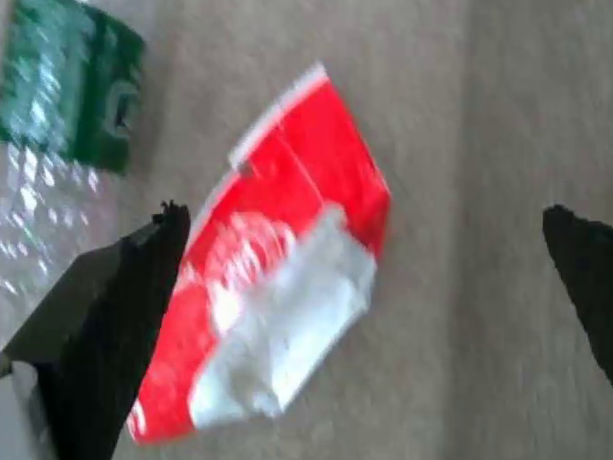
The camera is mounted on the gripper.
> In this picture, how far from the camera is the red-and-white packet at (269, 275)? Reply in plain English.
Around 21.4 cm.
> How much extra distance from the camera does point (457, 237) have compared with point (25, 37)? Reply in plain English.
Around 5.7 cm deeper.
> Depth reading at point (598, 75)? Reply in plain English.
Somewhere near 26.9 cm.
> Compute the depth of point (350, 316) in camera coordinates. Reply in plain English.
Looks like 23.1 cm.
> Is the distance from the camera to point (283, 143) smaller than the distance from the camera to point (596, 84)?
yes
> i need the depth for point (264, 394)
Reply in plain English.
I'd estimate 21.4 cm.
